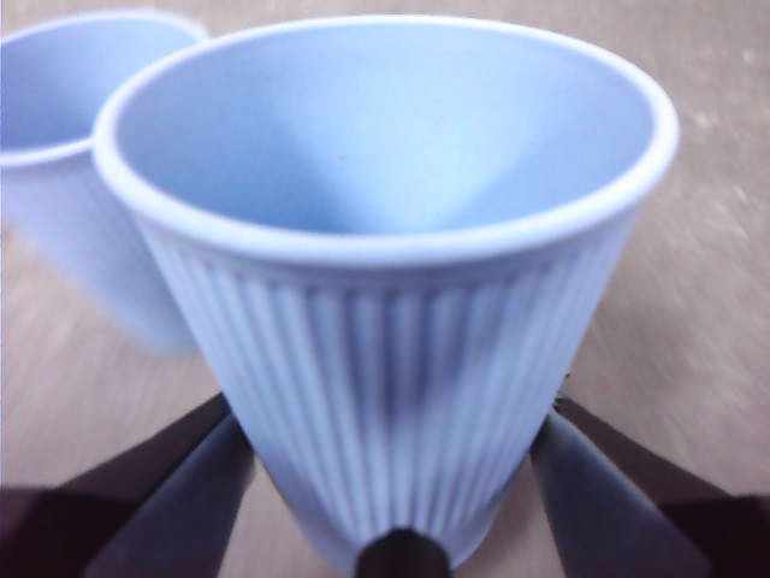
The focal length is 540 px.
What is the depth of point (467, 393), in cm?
7.1
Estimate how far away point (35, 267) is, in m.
0.259
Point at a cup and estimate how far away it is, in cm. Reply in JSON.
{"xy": [383, 205], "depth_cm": 11.9}
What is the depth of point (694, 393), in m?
0.196
